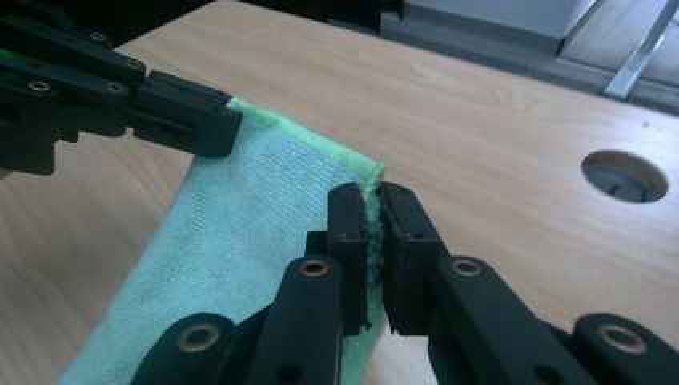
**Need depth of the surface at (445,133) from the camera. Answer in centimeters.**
28.1 cm

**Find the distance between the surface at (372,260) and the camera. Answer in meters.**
0.091 m

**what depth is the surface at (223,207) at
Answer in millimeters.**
149 mm

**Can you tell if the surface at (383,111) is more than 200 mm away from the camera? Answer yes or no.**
yes

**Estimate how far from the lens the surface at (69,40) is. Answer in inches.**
5.6 in

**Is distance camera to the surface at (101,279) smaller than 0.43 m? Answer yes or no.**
yes

